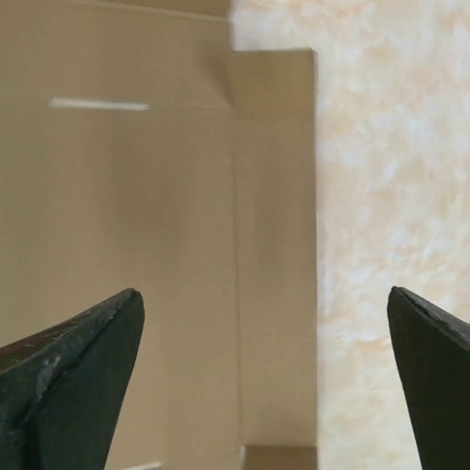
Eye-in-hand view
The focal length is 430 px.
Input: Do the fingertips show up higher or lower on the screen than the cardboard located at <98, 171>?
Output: lower
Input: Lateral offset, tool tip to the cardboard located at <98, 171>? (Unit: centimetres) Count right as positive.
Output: -11.3
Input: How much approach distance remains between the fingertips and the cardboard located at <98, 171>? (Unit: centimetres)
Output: 13.3
